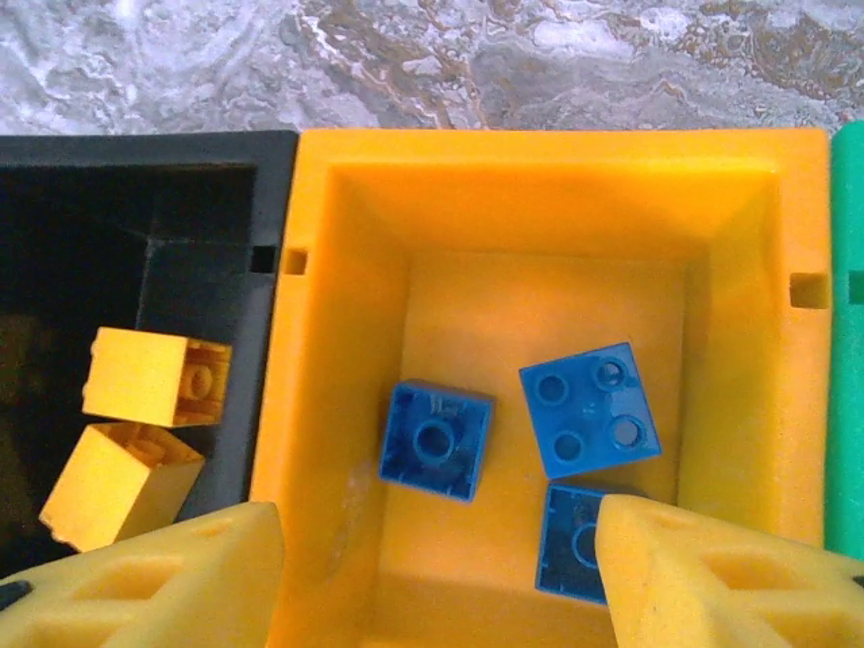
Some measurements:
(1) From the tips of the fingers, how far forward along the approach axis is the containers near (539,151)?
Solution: 0.056 metres
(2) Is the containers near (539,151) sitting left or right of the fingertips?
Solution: Right
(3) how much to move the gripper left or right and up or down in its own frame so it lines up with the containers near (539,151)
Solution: Right 0.023 metres and up 0.056 metres
